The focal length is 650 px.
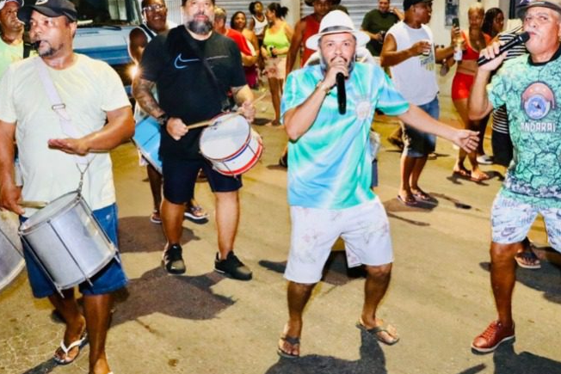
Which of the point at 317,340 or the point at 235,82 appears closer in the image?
the point at 317,340

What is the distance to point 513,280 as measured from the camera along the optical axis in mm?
3784

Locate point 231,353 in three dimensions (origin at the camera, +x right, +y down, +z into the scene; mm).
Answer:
(-288, 991, 3905)

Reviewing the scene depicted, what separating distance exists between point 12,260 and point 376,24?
341 inches

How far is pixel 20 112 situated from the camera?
3.32m

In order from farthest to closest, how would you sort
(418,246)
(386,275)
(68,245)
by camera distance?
(418,246)
(386,275)
(68,245)

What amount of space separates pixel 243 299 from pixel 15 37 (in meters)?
3.14

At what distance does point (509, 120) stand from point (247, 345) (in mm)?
2054

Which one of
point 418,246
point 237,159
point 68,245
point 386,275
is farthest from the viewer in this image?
point 418,246

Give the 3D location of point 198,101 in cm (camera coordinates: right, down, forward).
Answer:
(-62, -65, 485)

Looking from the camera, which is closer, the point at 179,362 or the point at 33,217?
the point at 33,217

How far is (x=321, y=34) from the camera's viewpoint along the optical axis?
337 cm

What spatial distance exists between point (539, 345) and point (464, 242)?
184 cm

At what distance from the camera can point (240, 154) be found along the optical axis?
4.44m

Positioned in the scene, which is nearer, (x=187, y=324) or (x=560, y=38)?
(x=560, y=38)

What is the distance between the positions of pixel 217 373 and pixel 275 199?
3.58 meters

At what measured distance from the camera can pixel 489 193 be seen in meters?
7.20

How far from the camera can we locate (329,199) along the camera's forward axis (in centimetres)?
353

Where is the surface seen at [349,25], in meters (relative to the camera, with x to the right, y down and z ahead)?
(0.36, -0.84, 3.31)

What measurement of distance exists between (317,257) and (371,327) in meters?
0.71

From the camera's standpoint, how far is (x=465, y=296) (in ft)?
15.2

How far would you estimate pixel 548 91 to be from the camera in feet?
11.1

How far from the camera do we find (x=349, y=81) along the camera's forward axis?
3497mm
